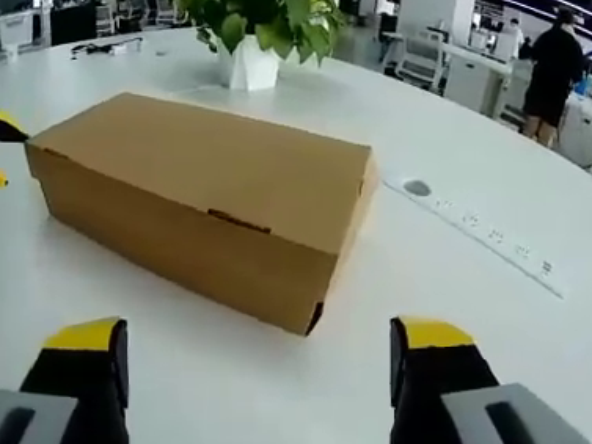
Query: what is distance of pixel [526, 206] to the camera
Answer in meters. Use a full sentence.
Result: Pixel [526, 206] sits 0.437 m from the camera.
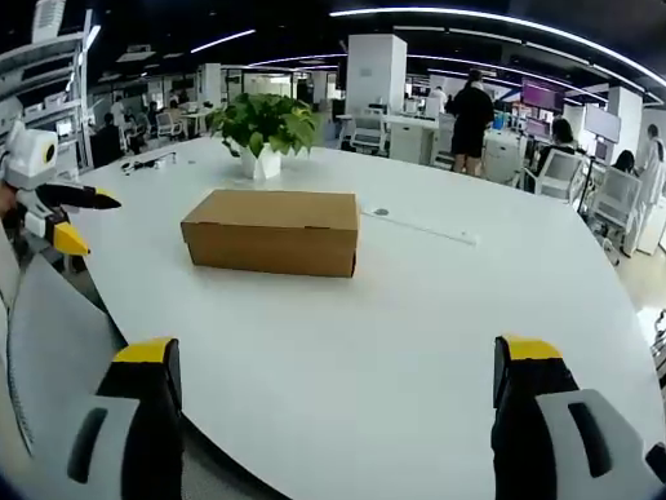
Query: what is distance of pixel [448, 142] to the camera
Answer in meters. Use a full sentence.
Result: Pixel [448, 142] sits 2.846 m from the camera.
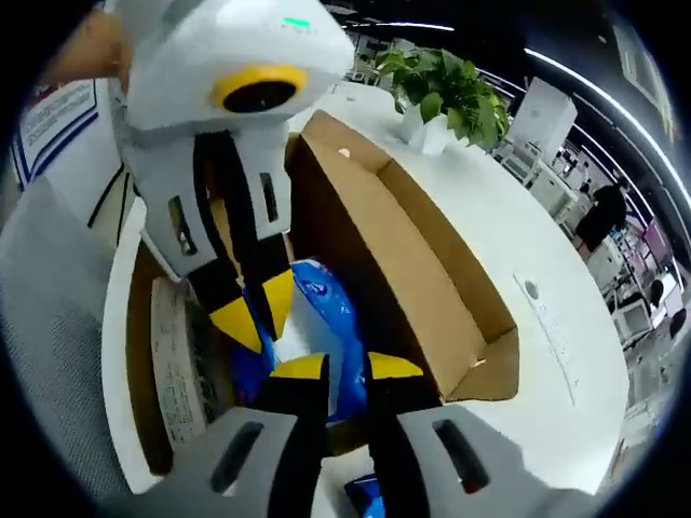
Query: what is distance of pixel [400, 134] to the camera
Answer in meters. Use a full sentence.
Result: Pixel [400, 134] sits 0.579 m from the camera.
